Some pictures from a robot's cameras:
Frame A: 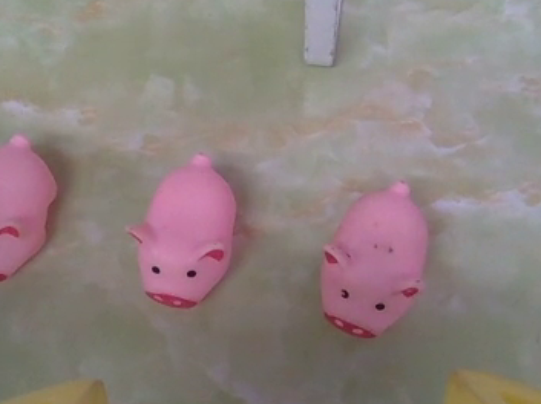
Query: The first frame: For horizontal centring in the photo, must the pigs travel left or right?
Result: right
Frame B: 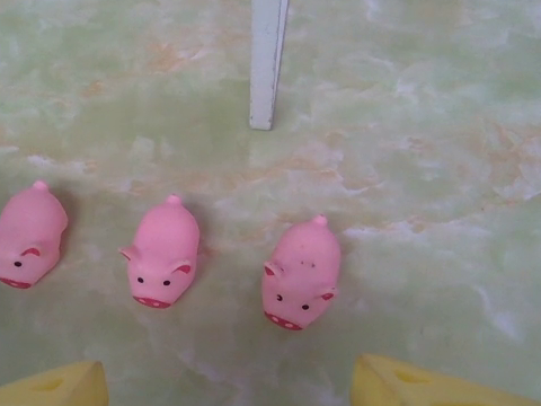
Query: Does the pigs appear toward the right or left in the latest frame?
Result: left
